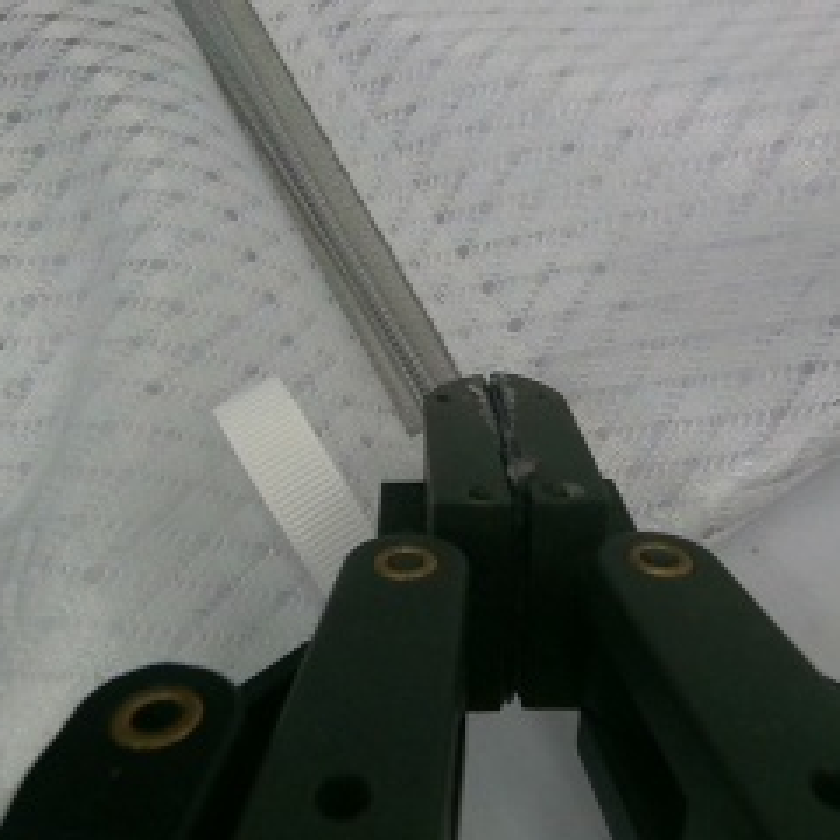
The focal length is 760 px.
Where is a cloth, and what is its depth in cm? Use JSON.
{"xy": [726, 204], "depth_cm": 12.6}
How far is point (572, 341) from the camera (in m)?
0.119
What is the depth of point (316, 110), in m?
0.153
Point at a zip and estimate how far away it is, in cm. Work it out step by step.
Position in the image: (348, 246)
Endpoints: (299, 216), (352, 188)
Size in the image = √((352 − 299)² + (216 − 188)²) = 60 px
Physical size ≈ 1.1 cm
Distance from the camera = focal length × physical size ÷ size in the image = 760 × 1.1 ÷ 60 = 13.9 cm
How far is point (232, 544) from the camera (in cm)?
9.6
